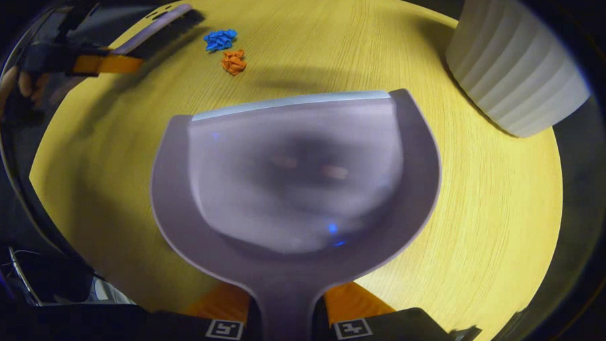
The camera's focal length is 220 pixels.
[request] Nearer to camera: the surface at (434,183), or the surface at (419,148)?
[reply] surface at (434,183)
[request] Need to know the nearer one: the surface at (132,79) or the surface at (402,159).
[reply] surface at (402,159)
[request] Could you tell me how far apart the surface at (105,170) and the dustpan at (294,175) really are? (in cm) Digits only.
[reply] 26.5
